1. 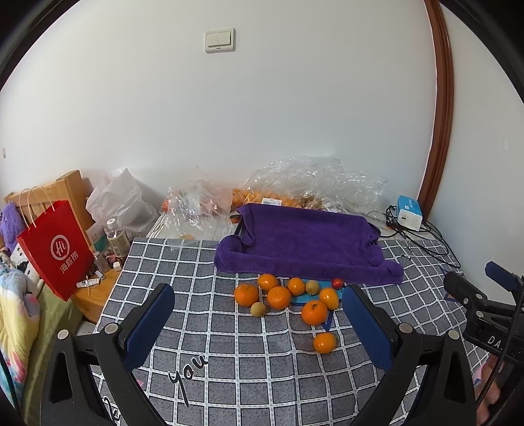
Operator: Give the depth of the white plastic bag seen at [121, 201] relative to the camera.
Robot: 509 mm
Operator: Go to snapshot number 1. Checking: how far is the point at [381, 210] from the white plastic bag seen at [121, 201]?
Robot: 869 mm
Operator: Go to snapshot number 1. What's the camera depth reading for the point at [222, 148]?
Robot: 588 mm
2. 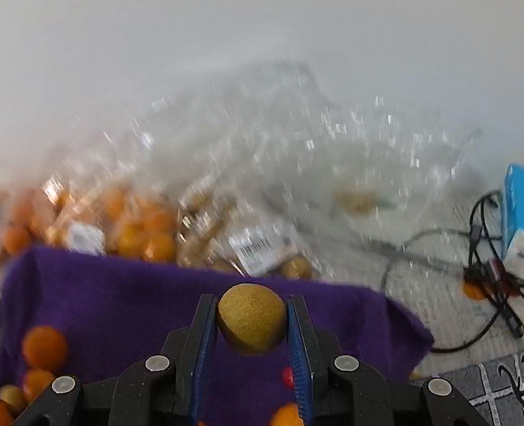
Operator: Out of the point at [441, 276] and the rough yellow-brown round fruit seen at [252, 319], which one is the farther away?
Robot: the point at [441, 276]
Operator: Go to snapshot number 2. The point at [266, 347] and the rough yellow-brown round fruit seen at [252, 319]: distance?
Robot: 12 mm
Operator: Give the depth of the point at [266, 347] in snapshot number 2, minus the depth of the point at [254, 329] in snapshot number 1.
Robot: -180 mm
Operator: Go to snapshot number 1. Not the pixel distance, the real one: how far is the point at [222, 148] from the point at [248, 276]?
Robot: 413 mm
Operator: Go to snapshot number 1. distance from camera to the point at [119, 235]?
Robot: 467 mm
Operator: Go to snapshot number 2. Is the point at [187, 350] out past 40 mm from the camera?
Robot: yes
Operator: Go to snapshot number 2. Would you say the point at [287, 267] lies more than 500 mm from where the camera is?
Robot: no
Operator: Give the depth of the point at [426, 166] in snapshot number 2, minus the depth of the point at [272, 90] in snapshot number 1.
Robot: -251 mm
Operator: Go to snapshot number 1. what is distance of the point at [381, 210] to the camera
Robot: 627 mm
